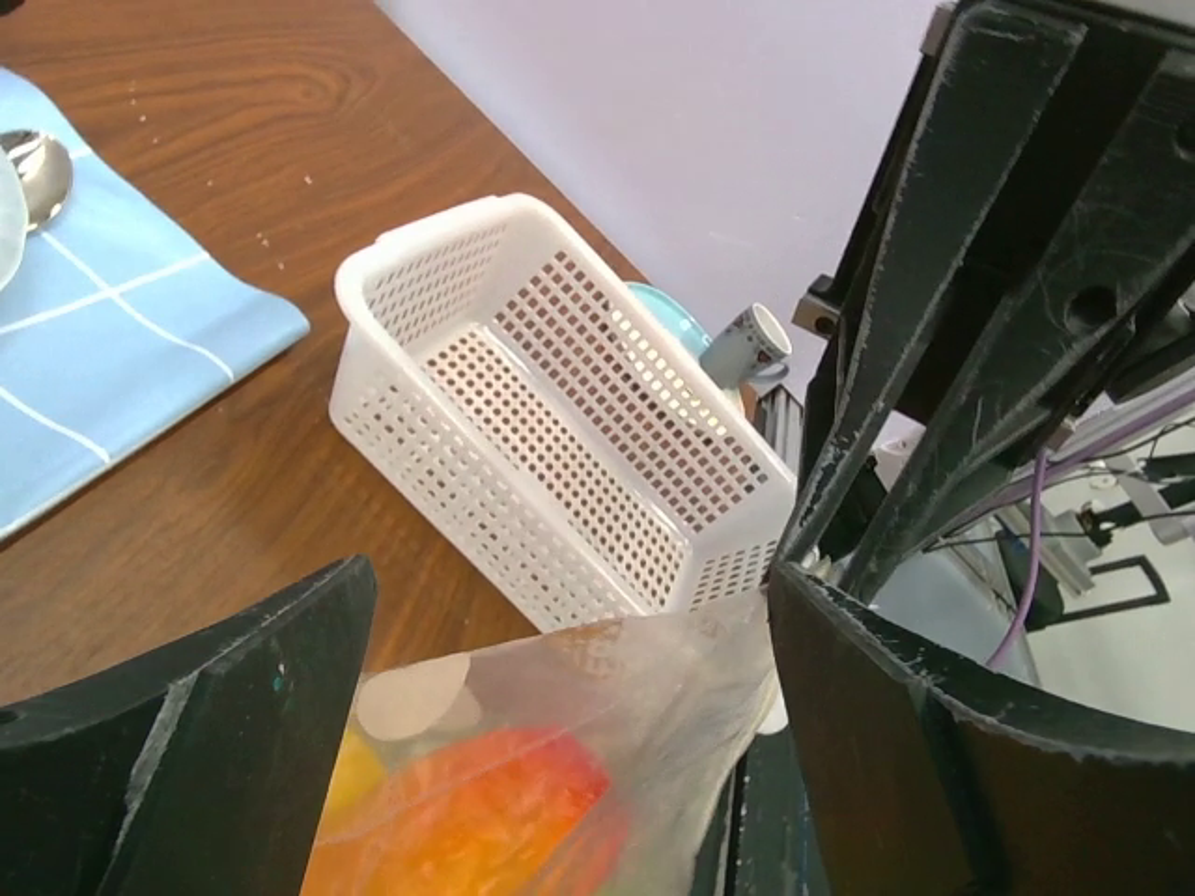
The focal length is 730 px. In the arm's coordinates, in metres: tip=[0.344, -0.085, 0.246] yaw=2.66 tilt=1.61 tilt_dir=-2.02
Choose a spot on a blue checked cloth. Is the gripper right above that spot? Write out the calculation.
Blue checked cloth: at (126, 327)
Where the gripper would land: (197, 850)
Error right in the picture ≈ -0.124 m
Error up in the picture ≈ 0.224 m
Picture right, in the arm's axes = (cos(yaw), sin(yaw)) = (cos(2.66), sin(2.66)) = (-0.886, 0.463)
Picture up, in the arm's axes = (-sin(yaw), cos(yaw)) = (-0.463, -0.886)
Move = error right * picture right + error up * picture up = -0.124 * (-0.886, 0.463) + 0.224 * (-0.463, -0.886) = (0.006, -0.256) m
Goal = tip + move = (0.344, -0.085) + (0.006, -0.256) = (0.350, -0.341) m
Distance to move = sqrt(0.006^2 + (-0.256)^2) = 0.256 m
Lined up (within 0.02 m)? 0.256 >= 0.02, so no
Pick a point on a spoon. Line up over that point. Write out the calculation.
Spoon: at (43, 167)
Where the gripper would land: (197, 850)
Error right in the picture ≈ -0.191 m
Error up in the picture ≈ 0.275 m
Picture right, in the arm's axes = (cos(yaw), sin(yaw)) = (cos(2.66), sin(2.66)) = (-0.886, 0.463)
Picture up, in the arm's axes = (-sin(yaw), cos(yaw)) = (-0.463, -0.886)
Move = error right * picture right + error up * picture up = -0.191 * (-0.886, 0.463) + 0.275 * (-0.463, -0.886) = (0.042, -0.332) m
Goal = tip + move = (0.344, -0.085) + (0.042, -0.332) = (0.386, -0.417) m
Distance to move = sqrt(0.042^2 + (-0.332)^2) = 0.335 m
Lined up before moving (within 0.02 m)? 0.335 >= 0.02, so no
